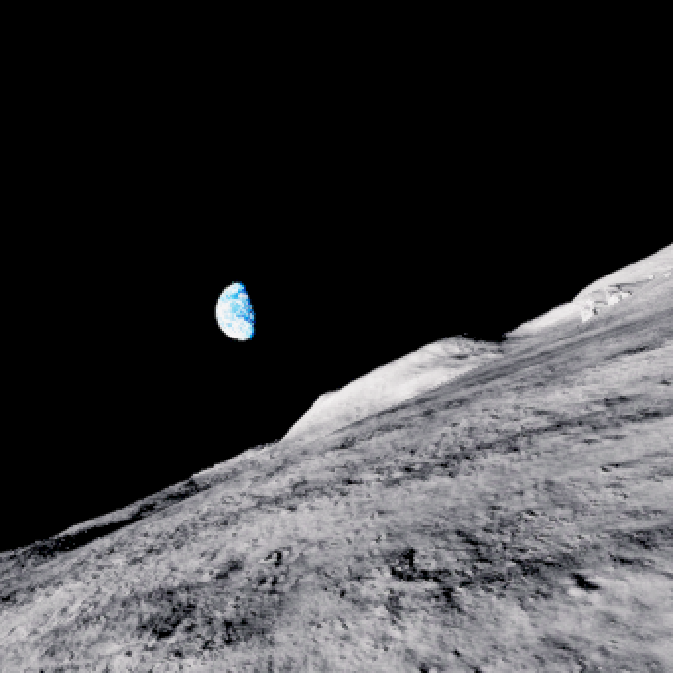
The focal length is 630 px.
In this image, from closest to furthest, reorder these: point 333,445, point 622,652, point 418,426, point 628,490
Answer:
point 622,652
point 628,490
point 418,426
point 333,445

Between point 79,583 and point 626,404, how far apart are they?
152 feet

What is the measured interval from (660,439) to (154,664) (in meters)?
22.1

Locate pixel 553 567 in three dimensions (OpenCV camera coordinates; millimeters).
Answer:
(6531, 6985, 17349)

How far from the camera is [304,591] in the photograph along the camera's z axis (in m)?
24.4

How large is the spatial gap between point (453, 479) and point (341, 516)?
6822 millimetres

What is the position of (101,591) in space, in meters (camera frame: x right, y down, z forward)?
(-16.48, 18.45, 45.72)

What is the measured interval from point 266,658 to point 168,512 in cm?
6480

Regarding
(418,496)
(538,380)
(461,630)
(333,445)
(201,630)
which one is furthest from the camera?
(333,445)

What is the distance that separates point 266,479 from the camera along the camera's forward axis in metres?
68.2

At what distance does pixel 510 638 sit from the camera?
1457 centimetres

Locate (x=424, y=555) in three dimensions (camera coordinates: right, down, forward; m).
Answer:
(3.31, 8.40, 22.72)

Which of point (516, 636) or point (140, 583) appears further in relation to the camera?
point (140, 583)

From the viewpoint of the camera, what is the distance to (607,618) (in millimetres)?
13616

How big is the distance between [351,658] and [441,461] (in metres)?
21.5

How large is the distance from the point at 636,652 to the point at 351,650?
8680mm

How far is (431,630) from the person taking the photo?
54.7 ft

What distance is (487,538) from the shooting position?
21842 millimetres

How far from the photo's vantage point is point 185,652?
917 inches

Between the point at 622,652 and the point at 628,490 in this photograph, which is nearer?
the point at 622,652

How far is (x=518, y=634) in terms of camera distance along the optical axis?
47.9 ft

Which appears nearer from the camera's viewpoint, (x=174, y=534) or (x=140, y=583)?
(x=140, y=583)

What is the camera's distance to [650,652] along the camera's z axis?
462 inches
